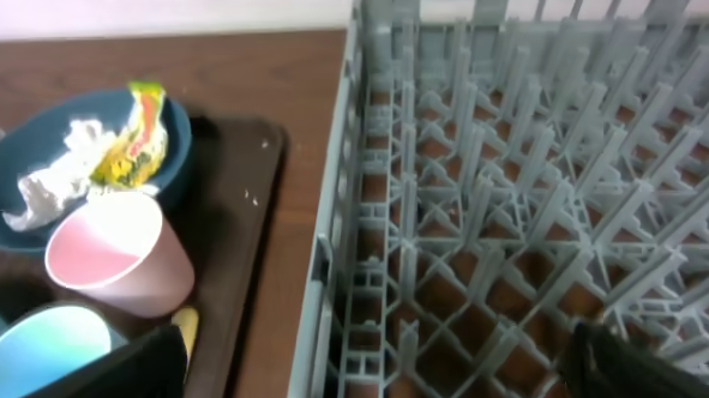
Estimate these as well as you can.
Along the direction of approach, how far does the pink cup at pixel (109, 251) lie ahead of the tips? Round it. ~0.18 m
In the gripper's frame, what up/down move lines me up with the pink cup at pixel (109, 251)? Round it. 0.08 m down
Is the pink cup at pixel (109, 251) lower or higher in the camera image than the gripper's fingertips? higher
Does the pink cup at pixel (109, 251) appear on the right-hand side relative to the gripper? nope
